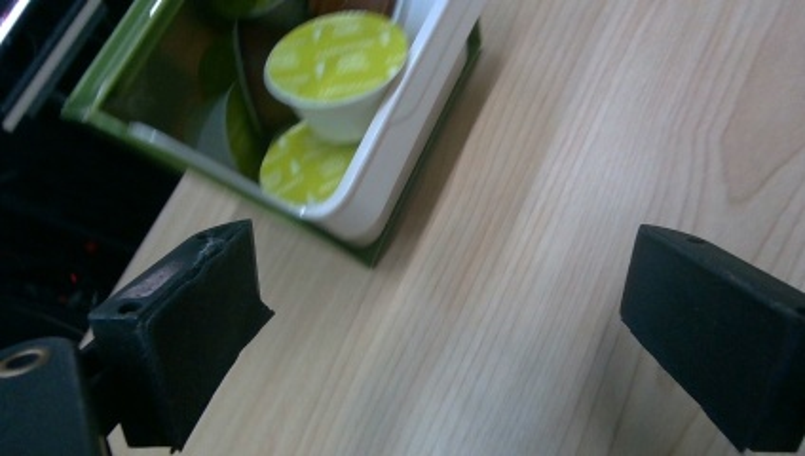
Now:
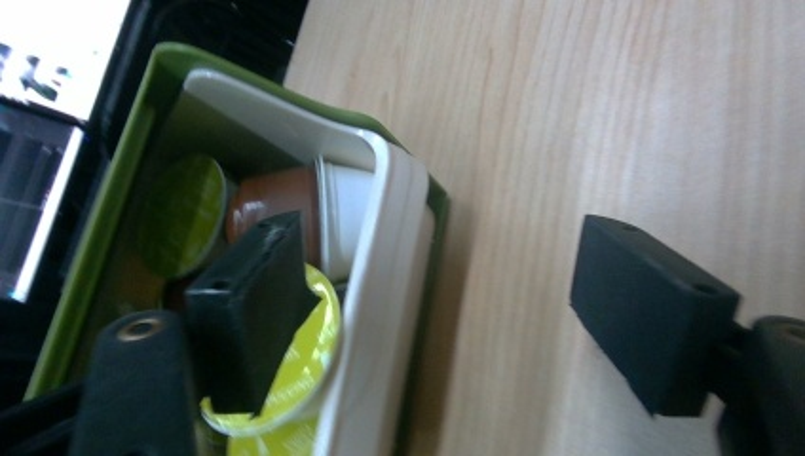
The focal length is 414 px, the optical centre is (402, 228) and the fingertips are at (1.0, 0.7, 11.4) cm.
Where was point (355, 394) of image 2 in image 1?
[404, 112]
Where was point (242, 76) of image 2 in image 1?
out of view
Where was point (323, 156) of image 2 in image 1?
out of view
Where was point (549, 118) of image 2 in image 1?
out of view
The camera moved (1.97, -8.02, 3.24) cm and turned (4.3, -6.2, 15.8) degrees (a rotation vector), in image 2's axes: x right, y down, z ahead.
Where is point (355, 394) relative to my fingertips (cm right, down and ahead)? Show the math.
In image 1: (404, 112)
Lens distortion: small
With the camera's turn undone = (404, 112) rotated by (-4.3, 6.2, -15.8) degrees = (421, 142)
Shift in y = 142 - 394 = -252 px
Pixels from centre = 142 - 228 = -86 px
Depth = (focal length × move down - pixels from centre × move ahead) / shift = (414 × (-8.02) - (-86) × 3.24) / (-252) = (-3320.28 - (-278.64)) / (-252) = -3041.64 / (-252) = 12.1 cm
Right of the camera = (x - centre x) × depth / focal length = (355 - 402) × 12.1 / 414 = -1.4 cm
Down from the camera = (y - centre y) × depth / focal length = (394 - 228) × 12.1 / 414 = 4.9 cm
Offset = (right, down, depth) - fingertips = (-1.4, 4.9, 12.1) - (1.0, 0.7, 11.4) = (-2.4, 4.2, 0.7) cm
Between the fingers? no
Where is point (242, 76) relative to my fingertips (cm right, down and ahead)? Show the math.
In image 1: out of view, so can't triangulate
Depth by eye ≈ 12.8 cm
Right of the camera = (x - centre x) × depth / focal length = (242 - 402) × 12.8 / 414 = -4.9 cm
Down from the camera = (y - centre y) × depth / focal length = (76 - 228) × 12.8 / 414 = -4.7 cm
Offset = (right, down, depth) - fingertips = (-4.9, -4.7, 12.8) - (1.0, 0.7, 11.4) = (-5.9, -5.4, 1.4) cm
Between the fingers? no
